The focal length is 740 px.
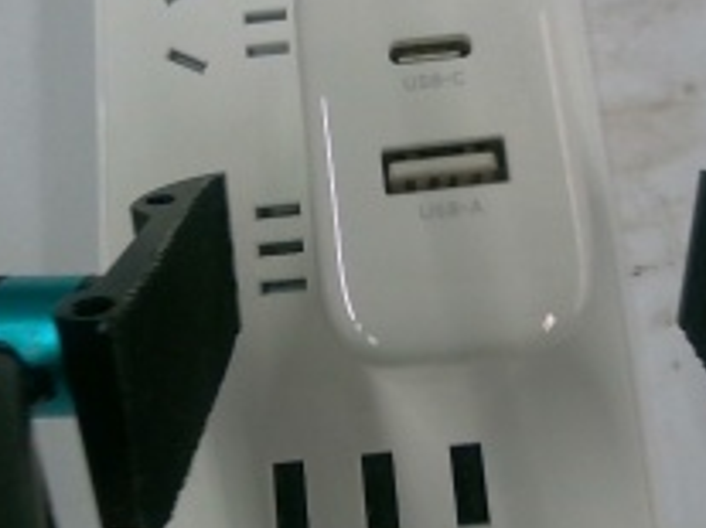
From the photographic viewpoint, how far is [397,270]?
11.9 centimetres

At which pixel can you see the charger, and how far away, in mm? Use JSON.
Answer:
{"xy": [448, 141], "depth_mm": 122}

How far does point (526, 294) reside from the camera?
117mm

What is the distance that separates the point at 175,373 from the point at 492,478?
0.053 meters

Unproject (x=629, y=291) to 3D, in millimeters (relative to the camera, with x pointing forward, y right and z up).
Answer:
(145, 56, -5)

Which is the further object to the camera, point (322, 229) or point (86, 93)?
point (86, 93)

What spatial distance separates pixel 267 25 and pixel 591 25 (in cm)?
7.2

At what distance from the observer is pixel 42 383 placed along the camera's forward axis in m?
0.082

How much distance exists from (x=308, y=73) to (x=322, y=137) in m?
0.012

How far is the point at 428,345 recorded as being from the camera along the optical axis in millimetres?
117

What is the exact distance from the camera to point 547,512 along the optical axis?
11.1cm

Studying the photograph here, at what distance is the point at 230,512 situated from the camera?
4.54 inches

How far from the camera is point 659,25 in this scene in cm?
15.6

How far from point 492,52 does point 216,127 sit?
0.049 m

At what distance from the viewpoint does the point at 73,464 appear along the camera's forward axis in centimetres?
14.4

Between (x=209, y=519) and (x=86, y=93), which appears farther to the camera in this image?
(x=86, y=93)

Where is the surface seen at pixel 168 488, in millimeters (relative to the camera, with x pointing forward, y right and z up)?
(85, -21, -26)
